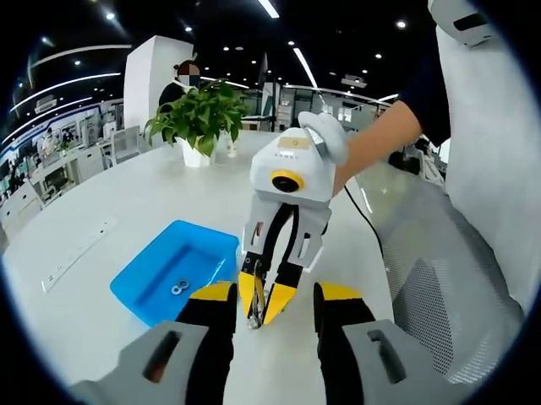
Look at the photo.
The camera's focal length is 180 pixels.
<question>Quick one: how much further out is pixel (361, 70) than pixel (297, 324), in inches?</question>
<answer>Roughly 125.8 in.</answer>
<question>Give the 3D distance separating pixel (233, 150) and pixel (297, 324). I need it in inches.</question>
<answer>Roughly 28.9 in.</answer>
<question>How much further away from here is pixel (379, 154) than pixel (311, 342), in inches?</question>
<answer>2.6 in, approximately.</answer>
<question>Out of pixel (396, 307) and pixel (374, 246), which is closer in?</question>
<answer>Pixel (396, 307), it seems.</answer>
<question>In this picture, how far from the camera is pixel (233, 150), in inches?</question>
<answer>It's roughly 30.3 in from the lens.</answer>
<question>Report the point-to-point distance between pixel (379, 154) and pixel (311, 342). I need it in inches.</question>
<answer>My estimate is 10.6 in.</answer>
